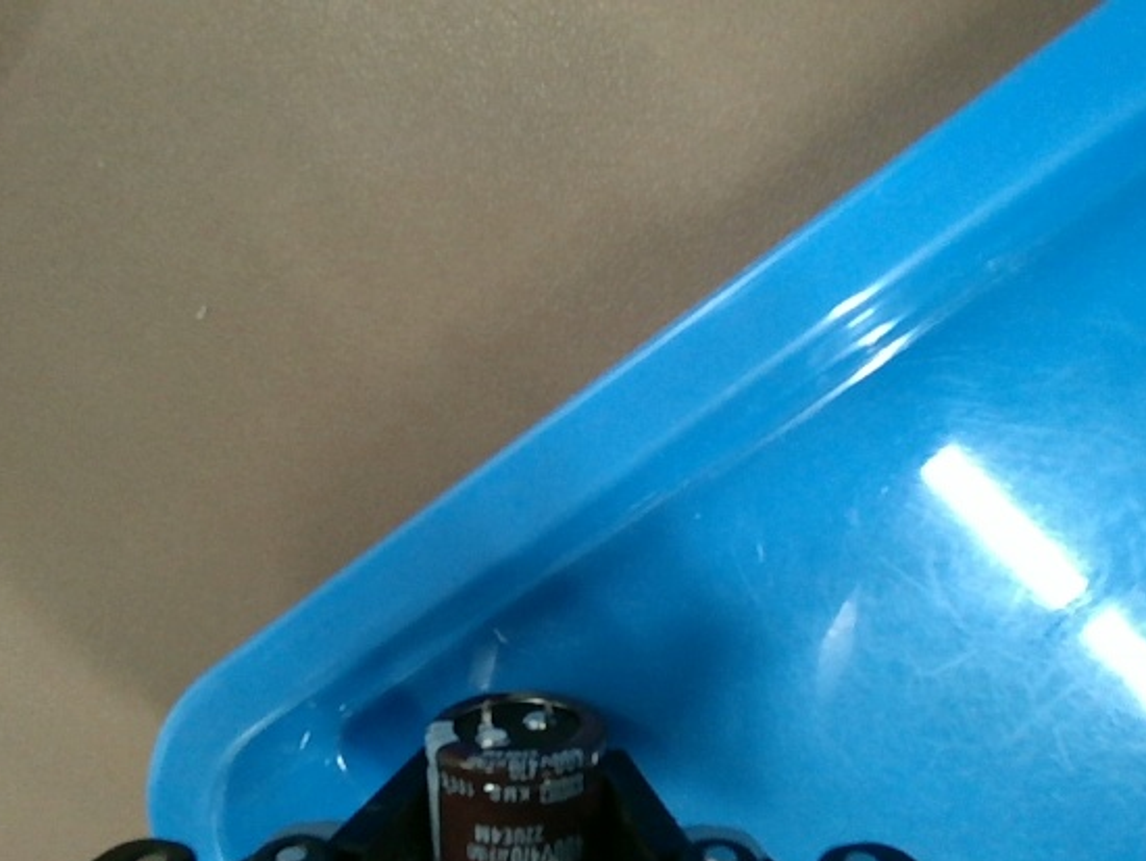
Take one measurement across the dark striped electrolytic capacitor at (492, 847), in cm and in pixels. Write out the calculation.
True span ≈ 2.6 cm
Edge pixels: (434, 847), (594, 847)
Span in the image = 594 − 434 = 160 px
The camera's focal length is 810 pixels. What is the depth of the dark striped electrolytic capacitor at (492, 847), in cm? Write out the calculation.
Depth = focal length × true span / span in the image = 810 × 2.6 / 160 = 13.2 cm
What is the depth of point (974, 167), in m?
0.101
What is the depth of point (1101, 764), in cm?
14.4
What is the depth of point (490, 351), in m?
0.146
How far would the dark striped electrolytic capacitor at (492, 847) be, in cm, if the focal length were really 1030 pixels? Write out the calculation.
Depth = focal length × true span / span in the image = 1030 × 2.6 / 160 = 16.7 cm
